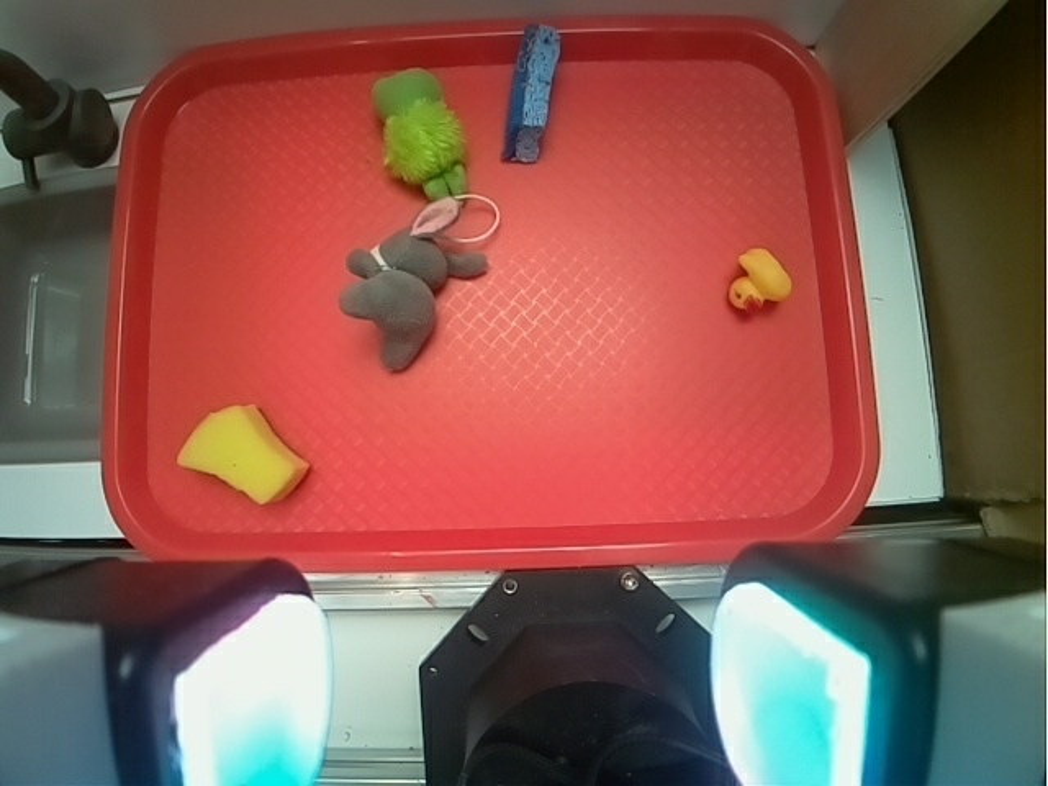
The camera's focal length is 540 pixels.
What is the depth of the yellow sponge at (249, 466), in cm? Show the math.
Physical size ≈ 5.8 cm
Endpoints: (203, 420), (280, 498)
Size in the image = sqrt((280 - 203)^2 + (498 - 420)^2) = 110 px
Distance from the camera = focal length * physical size / size in the image = 540 * 5.8 / 110 = 28.5 cm
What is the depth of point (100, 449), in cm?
28.5
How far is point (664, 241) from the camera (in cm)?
30.4
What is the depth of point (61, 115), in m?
0.292
